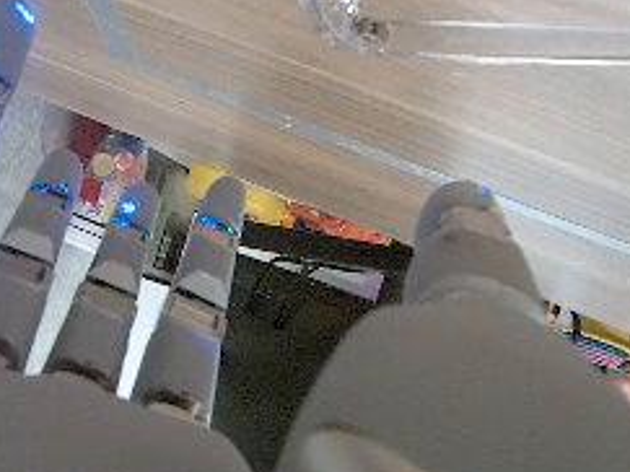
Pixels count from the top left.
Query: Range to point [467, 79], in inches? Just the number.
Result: 10
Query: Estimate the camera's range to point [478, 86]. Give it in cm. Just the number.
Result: 25
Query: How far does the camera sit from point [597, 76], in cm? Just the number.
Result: 22
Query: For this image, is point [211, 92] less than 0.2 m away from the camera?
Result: No.
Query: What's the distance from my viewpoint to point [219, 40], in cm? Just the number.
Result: 29
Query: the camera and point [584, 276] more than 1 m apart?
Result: No.
